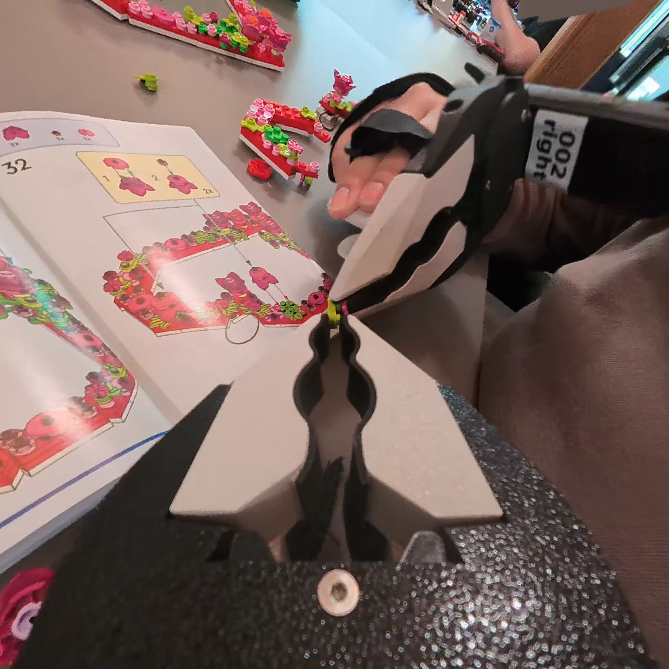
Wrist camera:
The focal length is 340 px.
Query: What's the distance to the red flowered sections at pixel (190, 28) from the camera position? Round it.
Result: Roughly 11 inches
Query: Looking at this photo, what's the depth of the point at (138, 379)? Round it.
Result: Roughly 5 inches
Query: Give me the depth of the open instruction booklet at pixel (71, 263). Round it.
Result: Roughly 6 inches
Query: Range to the loose pink rose at pixel (9, 618)? Round it.
Result: Roughly 3 inches
Query: Please tell me whether the desk at pixel (36, 59) or the point at (460, 423) is farther from the camera.
Result: The desk at pixel (36, 59)
Query: Between the point at (0, 557) and the point at (665, 628), which is nearer the lens?
Result: The point at (0, 557)
Query: Is it the point at (162, 238) or the point at (33, 594) that's farther from the camera?
Result: The point at (162, 238)
Query: how far away is the open instruction booklet at pixel (71, 263) from the point at (138, 379)
Round it.
Result: Roughly 2 inches
